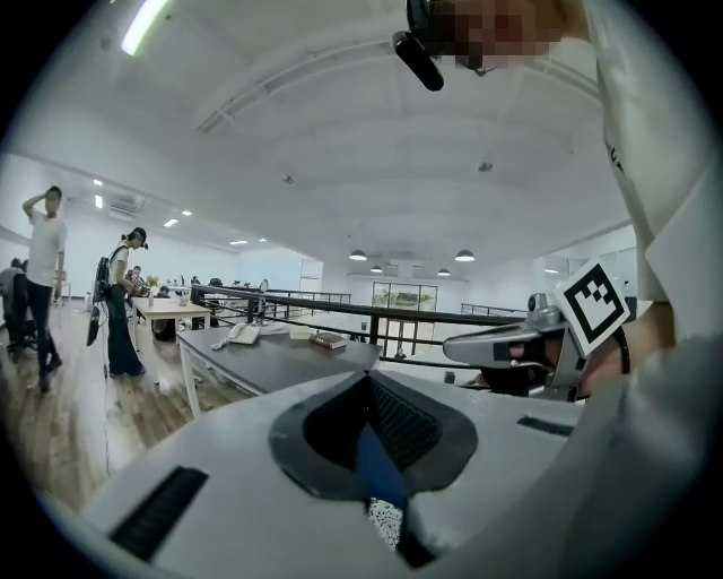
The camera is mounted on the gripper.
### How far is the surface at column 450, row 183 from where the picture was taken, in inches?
approximately 119.5 in

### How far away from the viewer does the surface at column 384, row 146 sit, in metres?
approximately 2.407 m

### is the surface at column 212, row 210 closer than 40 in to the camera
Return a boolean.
false

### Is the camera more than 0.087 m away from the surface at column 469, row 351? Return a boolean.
true

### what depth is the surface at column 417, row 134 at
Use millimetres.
approximately 2065 mm

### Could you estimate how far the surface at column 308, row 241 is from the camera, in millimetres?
approximately 4794 mm

